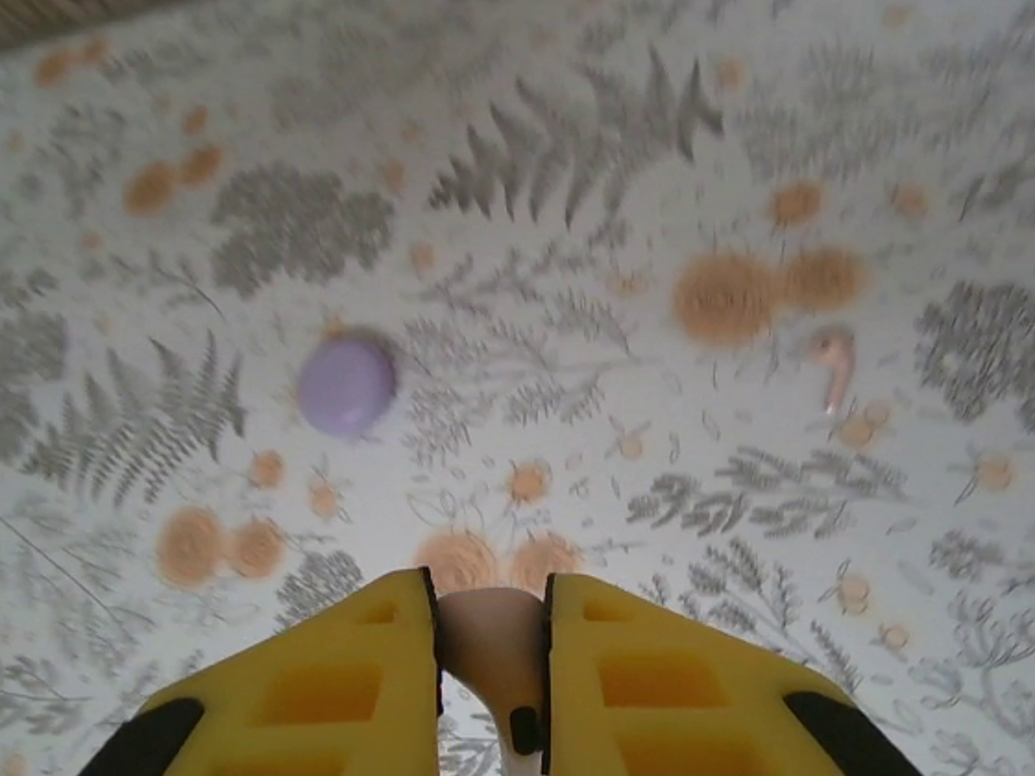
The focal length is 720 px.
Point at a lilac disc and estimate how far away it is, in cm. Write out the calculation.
Pixel: (344, 385)
Opposite edges: (298, 384), (396, 384)
Apparent span = 396 - 298 = 98 px
Real span ≈ 4.9 cm
Distance = focal length · real span / apparent span = 720 · 4.9 / 98 = 36.0 cm
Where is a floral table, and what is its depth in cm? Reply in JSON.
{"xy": [773, 119], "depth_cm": 34.4}
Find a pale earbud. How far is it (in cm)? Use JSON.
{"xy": [487, 634], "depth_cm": 8.9}
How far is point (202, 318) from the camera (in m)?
0.42
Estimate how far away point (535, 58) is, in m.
0.40
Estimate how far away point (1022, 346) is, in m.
0.28
